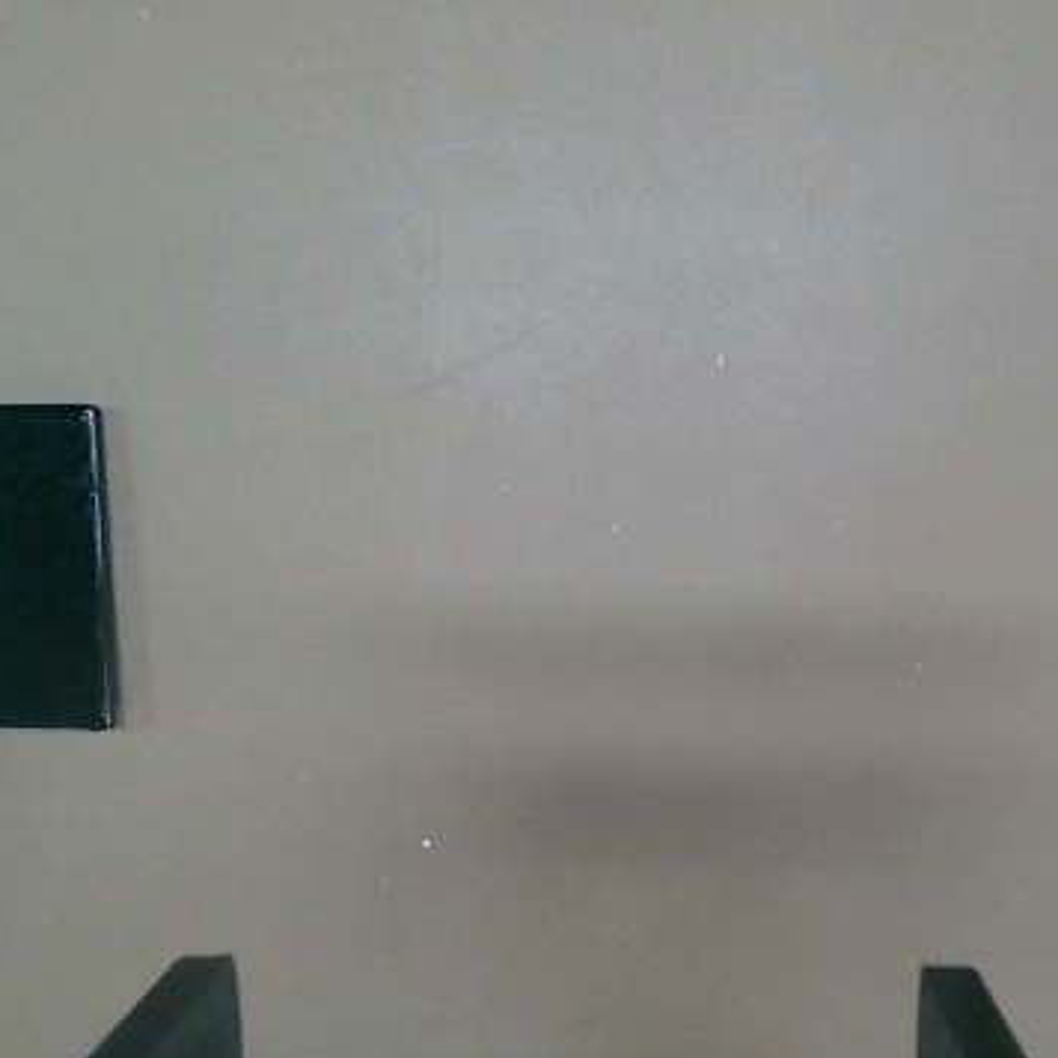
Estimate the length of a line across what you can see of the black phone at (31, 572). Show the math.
True span ≈ 15.6 cm
Edges: (21, 404), (42, 727)
Apparent span = √((42 − 21)² + (727 − 404)²) = 324 px
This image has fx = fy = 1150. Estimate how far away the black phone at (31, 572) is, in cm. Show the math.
Depth = focal length × true span / apparent span = 1150 × 15.6 / 324 = 55.4 cm
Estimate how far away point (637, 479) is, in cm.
55.1
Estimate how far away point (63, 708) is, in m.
0.557
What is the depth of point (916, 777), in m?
0.569
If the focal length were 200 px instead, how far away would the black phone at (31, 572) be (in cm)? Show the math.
Depth = focal length × true span / apparent span = 200 × 15.6 / 324 = 9.6 cm
